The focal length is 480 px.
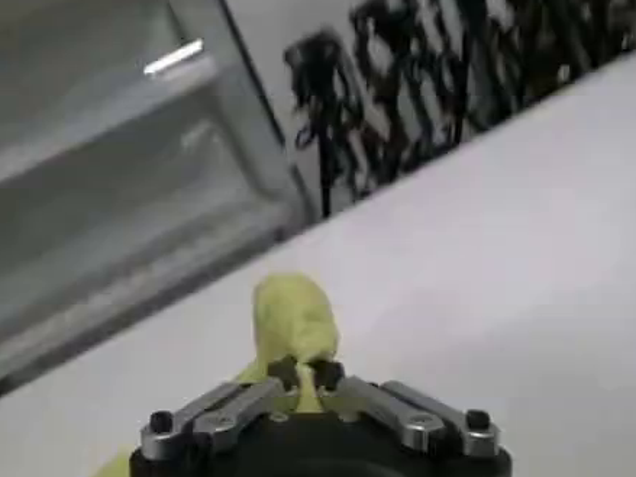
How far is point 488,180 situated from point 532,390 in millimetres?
355

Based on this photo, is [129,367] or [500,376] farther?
[129,367]

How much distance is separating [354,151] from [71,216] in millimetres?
797

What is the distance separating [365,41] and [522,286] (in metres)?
1.060

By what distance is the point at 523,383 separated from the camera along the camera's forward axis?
272 mm

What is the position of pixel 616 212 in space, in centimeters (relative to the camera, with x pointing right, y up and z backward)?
(23.6, 2.0, -40.1)

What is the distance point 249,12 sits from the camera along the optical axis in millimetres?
1566

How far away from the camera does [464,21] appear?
144.3cm

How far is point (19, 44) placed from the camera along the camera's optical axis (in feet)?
3.932

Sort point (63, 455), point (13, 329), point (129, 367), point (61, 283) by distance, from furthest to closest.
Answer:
1. point (61, 283)
2. point (13, 329)
3. point (129, 367)
4. point (63, 455)

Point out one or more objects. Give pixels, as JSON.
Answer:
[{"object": "shirt", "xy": [291, 321]}]

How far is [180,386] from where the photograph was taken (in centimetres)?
41.7

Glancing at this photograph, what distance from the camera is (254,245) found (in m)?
1.419

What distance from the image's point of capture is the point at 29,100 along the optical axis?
48.20 inches

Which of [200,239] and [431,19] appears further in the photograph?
[431,19]

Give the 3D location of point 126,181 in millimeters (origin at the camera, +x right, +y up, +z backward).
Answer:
(-545, 161, -1321)

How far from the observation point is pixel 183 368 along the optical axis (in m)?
0.449

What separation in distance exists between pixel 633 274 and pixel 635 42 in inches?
56.22
